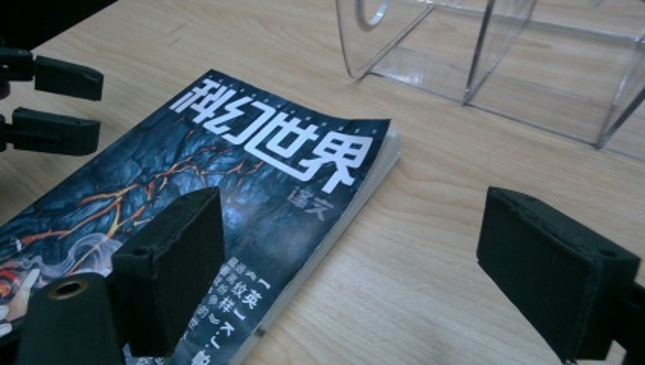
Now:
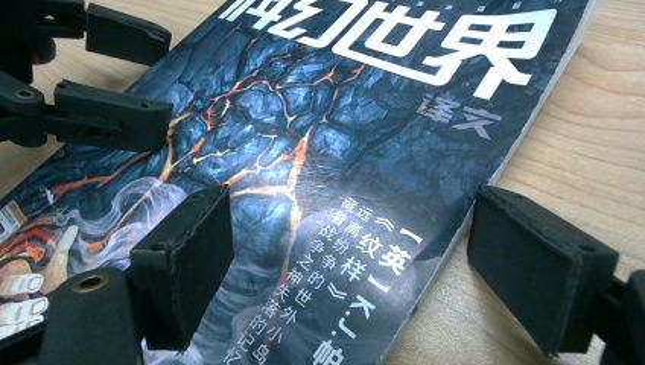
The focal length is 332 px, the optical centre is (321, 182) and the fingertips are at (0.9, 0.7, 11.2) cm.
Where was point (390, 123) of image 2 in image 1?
[269, 207]
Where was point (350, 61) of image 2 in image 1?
[254, 158]
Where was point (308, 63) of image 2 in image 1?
[226, 155]
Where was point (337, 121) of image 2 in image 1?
[237, 202]
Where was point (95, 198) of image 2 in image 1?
[55, 247]
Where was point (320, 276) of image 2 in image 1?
[206, 309]
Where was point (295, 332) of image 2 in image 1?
[184, 345]
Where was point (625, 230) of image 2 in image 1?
[392, 285]
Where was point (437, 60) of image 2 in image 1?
[308, 162]
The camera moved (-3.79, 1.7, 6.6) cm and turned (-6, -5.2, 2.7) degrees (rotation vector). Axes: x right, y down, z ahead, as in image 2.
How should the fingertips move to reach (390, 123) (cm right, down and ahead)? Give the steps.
Match in image 1: (269, 207)
Lens distortion: small
With the camera's turn undone = (269, 207) rotated by (6, 5.2, -2.7) degrees = (300, 174)
Disparity in x = 300 - 390 = -90 px
Pixels from centre = 300 - 321 = -21 px
Depth = (focal length * move right - pixels from centre * move ahead) / disparity = (332 * (-3.79) - (-21) * 6.6) / (-90) = (-1258.28 - (-138.6)) / (-90) = -1119.68 / (-90) = 12.4 cm
Right of the camera = (x - centre x) * depth / focal length = (390 - 321) * 12.4 / 332 = 2.6 cm
Down from the camera = (y - centre y) * depth / focal length = (123 - 182) * 12.4 / 332 = -2.2 cm
From the fingertips = (right, down, depth) - fingertips = (2.6, -2.2, 12.4) - (0.9, 0.7, 11.2) = (1.7, -2.9, 1.2) cm
Would closing now pinch that exact spot? no
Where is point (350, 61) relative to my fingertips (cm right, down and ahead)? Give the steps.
Match in image 1: (254, 158)
Lens distortion: small
With the camera's turn undone = (254, 158) rotated by (6, 5.2, -2.7) degrees = (282, 126)
Disparity in x = 282 - 350 = -68 px
Pixels from centre = 282 - 321 = -39 px
Depth = (focal length * move right - pixels from centre * move ahead) / disparity = (332 * (-3.79) - (-39) * 6.6) / (-68) = (-1258.28 - (-257.4)) / (-68) = -1000.88 / (-68) = 14.7 cm
Right of the camera = (x - centre x) * depth / focal length = (350 - 321) * 14.7 / 332 = 1.3 cm
Down from the camera = (y - centre y) * depth / focal length = (61 - 182) * 14.7 / 332 = -5.4 cm
From the fingertips = (right, down, depth) - fingertips = (1.3, -5.4, 14.7) - (0.9, 0.7, 11.2) = (0.4, -6.1, 3.5) cm
Would closing now pinch that exact spot? no
